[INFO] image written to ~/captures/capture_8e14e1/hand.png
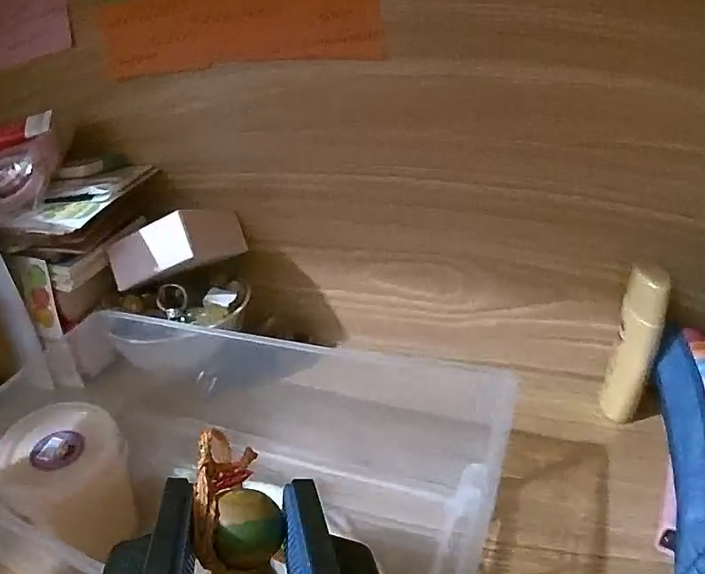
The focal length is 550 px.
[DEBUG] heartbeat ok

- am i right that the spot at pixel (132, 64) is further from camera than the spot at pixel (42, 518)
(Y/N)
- Y
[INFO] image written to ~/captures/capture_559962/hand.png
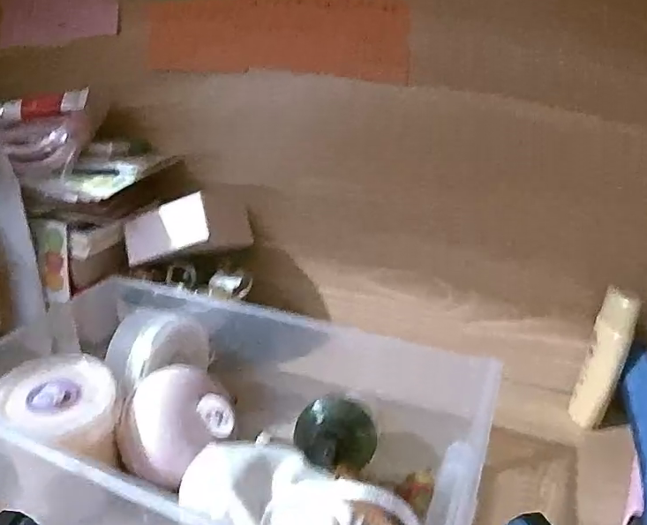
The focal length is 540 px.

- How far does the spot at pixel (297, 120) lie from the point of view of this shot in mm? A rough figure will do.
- 401 mm
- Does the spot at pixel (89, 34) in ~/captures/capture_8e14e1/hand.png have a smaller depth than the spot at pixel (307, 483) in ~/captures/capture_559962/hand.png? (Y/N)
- N
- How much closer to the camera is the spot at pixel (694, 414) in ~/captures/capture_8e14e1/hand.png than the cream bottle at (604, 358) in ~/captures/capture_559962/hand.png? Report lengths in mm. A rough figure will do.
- 85 mm
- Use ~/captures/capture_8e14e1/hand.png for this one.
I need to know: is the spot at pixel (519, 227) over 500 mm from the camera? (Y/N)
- N
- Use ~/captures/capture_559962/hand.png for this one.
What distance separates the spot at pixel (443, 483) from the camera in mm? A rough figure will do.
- 269 mm
